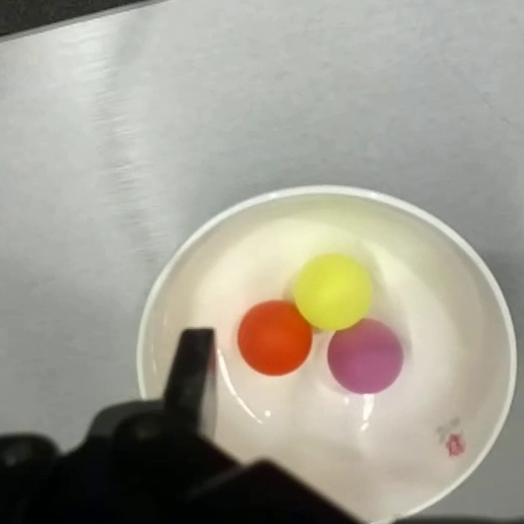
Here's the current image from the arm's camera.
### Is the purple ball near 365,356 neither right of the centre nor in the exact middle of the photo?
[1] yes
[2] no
[2]

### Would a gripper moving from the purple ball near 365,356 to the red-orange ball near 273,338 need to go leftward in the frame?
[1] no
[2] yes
[2]

